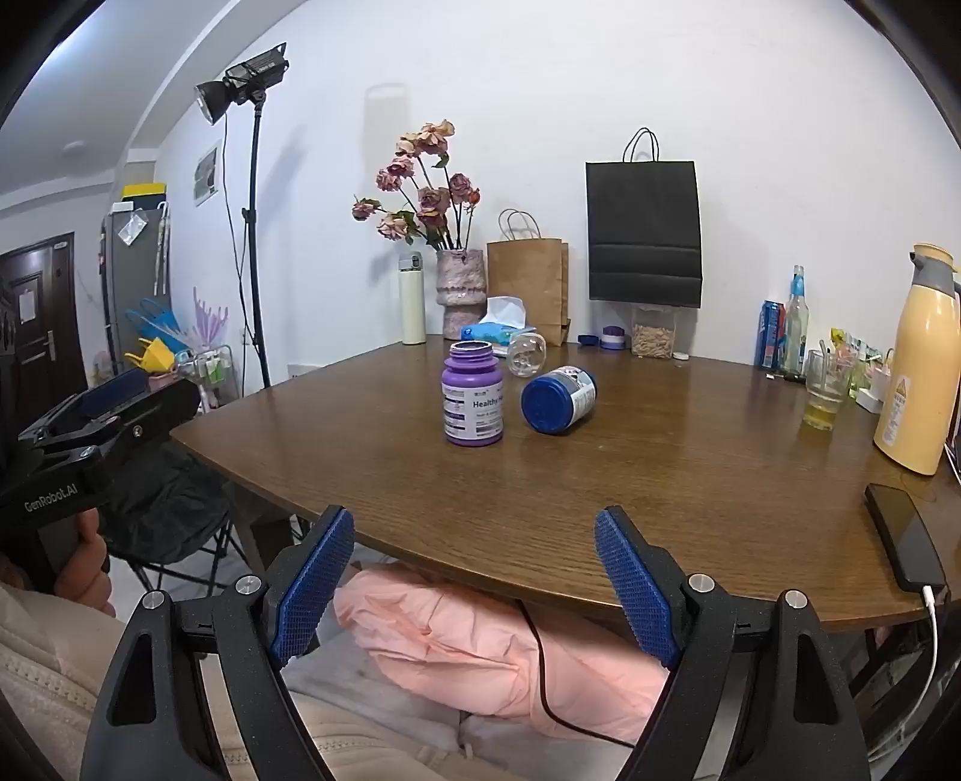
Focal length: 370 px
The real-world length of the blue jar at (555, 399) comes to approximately 3.6 inches.
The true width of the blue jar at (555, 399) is 2.3 inches.
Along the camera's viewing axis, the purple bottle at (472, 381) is 13.9 inches out.
